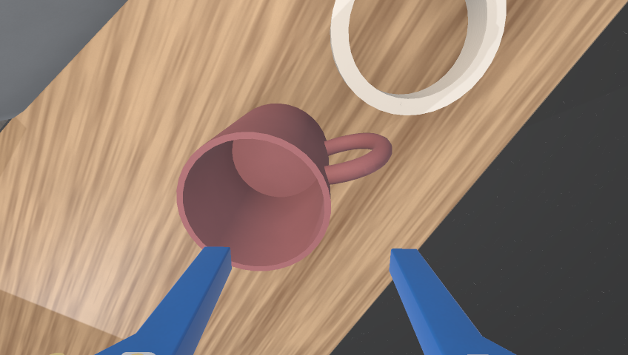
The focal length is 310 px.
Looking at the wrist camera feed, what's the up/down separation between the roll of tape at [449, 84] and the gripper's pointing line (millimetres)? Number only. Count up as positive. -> 59
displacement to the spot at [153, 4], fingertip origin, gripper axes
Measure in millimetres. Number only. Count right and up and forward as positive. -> -98, 108, 120
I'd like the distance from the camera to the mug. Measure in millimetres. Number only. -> 230
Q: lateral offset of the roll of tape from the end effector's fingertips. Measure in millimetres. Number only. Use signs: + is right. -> 82
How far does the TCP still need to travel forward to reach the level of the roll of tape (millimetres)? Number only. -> 96
